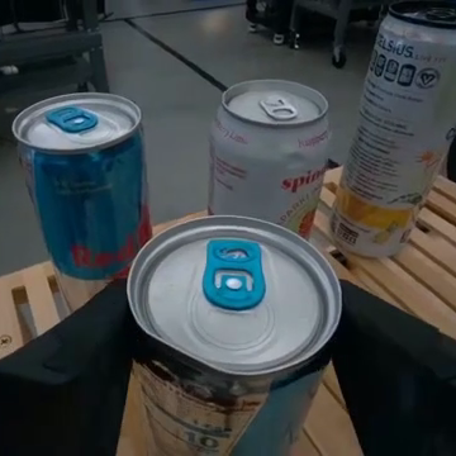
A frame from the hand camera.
| left-right and up-down from the tool axis to the tall white can @ [411, 124] (mm; positive means left and down) | -105, -35 |
| the blue-tabbed can @ [232, 332] separation from fingertips (mm) | 24 |
| remaining end effector advance to the tall white can @ [411, 124] (mm) | 132 |
